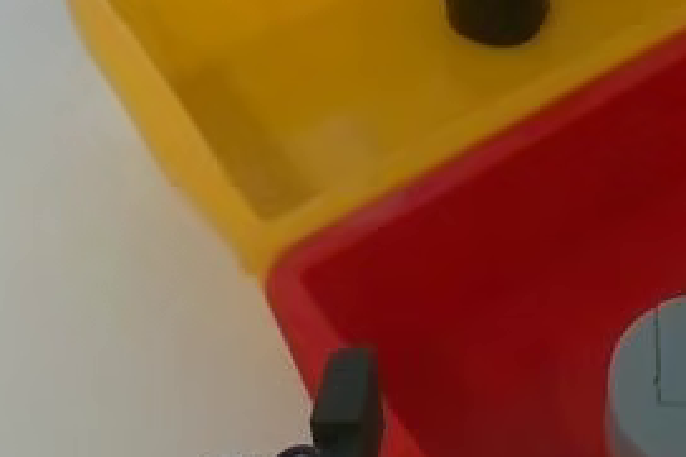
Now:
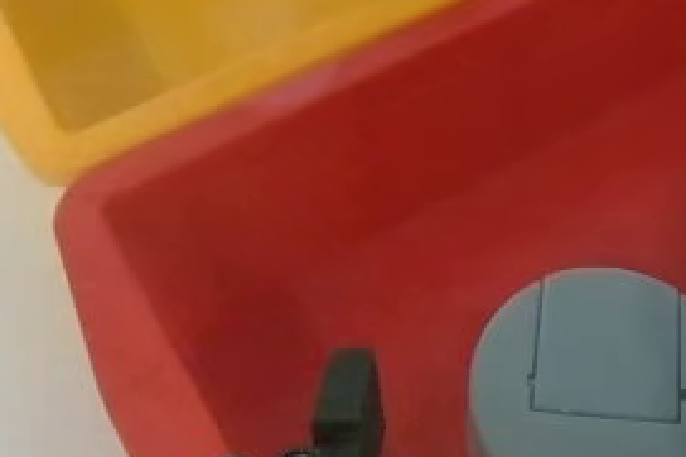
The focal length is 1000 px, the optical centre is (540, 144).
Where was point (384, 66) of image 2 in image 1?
[507, 154]
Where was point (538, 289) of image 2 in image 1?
[653, 315]
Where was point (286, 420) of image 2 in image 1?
[440, 454]
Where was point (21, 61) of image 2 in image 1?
[220, 169]
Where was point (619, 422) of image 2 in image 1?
out of view
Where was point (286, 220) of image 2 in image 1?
[431, 286]
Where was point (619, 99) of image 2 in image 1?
out of view
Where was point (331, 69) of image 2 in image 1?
[465, 159]
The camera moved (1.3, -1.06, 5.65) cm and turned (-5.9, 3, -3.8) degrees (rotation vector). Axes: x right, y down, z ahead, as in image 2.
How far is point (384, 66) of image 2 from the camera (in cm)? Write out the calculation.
Match in image 1: (507, 154)
Lens distortion: small
Without the rotation = (507, 154) rotated by (5.9, -3, 3.8) degrees = (457, 47)
Disparity in x = 457 - 384 = 73 px
Pixels from centre = 457 - 540 = -83 px
Depth = (focal length · move right - pixels from centre · move ahead) / disparity = (1000 · 1.3 - (-83) · 5.65) / 73 = (1300 - (-468.95)) / 73 = 1768.95 / 73 = 24.2 cm
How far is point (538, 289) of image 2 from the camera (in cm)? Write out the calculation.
Match in image 1: (653, 315)
Lens distortion: small
Without the rotation = (653, 315) rotated by (5.9, -3, 3.8) degrees = (591, 215)
Disparity in y = 215 - 289 = -74 px
Pixels from centre = 215 - 144 = 71 px
Depth = (focal length · move down - pixels from centre · move ahead) / disparity = (1000 · (-1.06) - 71 · 5.65) / (-74) = (-1060 - 401.15) / (-74) = -1461.15 / (-74) = 19.7 cm
